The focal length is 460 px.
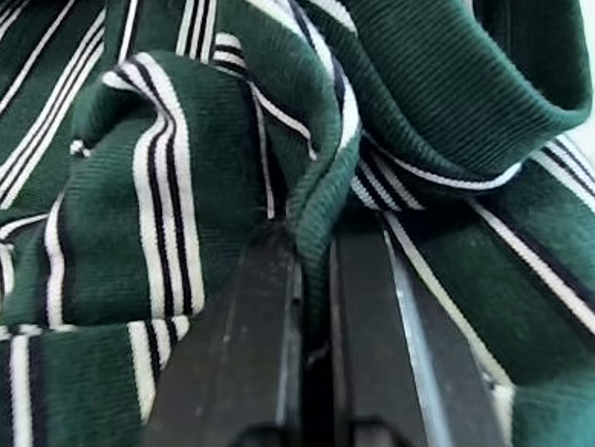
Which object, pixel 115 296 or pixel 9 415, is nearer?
pixel 9 415

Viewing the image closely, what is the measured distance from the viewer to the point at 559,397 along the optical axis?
7.5cm

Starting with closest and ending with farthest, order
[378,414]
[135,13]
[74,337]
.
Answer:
[378,414] → [74,337] → [135,13]

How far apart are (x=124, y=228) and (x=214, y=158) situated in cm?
2.6

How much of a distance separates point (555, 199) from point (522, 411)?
0.039 m

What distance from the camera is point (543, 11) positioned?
0.314ft

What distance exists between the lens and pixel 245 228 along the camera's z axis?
9.3 cm

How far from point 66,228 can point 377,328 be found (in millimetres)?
87

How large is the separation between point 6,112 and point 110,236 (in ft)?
0.250

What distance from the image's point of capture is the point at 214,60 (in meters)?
0.096

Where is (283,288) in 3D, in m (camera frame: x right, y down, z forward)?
(-0.002, 0.009, 0.067)

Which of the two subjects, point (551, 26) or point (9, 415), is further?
point (551, 26)

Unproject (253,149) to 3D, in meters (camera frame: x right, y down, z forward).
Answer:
(-0.009, -0.016, 0.095)

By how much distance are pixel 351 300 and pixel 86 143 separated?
0.089 metres

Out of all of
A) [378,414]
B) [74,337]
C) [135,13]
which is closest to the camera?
[378,414]

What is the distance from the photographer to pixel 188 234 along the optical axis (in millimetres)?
91

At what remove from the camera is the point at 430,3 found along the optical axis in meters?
0.080

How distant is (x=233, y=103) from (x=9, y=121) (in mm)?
90

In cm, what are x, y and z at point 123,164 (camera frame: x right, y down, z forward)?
(-3.8, -1.3, 9.9)

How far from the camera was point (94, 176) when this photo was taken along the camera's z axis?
103 mm

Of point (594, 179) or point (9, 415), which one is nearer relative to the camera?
point (9, 415)

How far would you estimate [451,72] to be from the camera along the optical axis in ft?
0.258

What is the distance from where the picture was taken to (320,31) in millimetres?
83
